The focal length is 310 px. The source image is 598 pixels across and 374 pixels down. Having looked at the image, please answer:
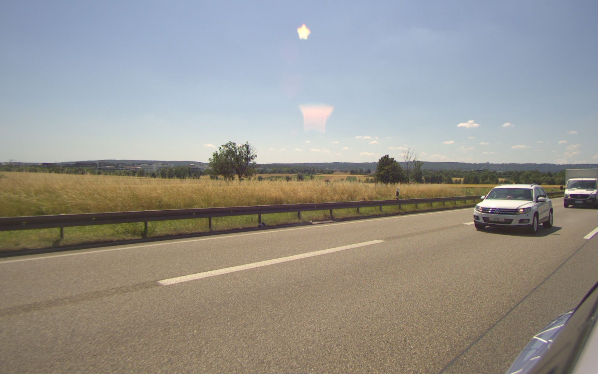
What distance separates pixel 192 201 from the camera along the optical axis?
513 inches

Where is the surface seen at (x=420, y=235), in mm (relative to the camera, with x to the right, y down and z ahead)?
(3847, 1535, 9485)

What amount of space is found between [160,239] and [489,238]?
930 cm

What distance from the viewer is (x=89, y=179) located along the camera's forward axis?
12034mm

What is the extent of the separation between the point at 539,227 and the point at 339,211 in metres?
7.76

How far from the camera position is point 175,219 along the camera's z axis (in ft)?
35.2

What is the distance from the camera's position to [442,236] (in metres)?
9.33

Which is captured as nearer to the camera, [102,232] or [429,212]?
[102,232]

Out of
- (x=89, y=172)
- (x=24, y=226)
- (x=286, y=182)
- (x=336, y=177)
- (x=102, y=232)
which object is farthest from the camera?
(x=336, y=177)

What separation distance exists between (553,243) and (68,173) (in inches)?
697

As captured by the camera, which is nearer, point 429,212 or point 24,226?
point 24,226

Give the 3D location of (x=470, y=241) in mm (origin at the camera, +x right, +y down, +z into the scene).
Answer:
(4774, 1522, 8425)

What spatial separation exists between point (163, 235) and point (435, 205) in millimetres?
17698

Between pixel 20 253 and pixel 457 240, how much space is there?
1068cm

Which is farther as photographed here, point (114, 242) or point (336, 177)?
point (336, 177)

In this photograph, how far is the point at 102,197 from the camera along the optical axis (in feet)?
38.1

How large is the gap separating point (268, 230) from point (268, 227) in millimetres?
622

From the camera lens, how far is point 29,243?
7.22 metres

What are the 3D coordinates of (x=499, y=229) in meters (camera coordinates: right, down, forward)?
(7.10, 1.53, 10.73)

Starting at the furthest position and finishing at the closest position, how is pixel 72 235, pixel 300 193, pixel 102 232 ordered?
1. pixel 300 193
2. pixel 102 232
3. pixel 72 235

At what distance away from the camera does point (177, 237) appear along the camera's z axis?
902 centimetres

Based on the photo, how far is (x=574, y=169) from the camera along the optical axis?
2527 cm

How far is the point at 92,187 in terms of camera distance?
39.9 ft
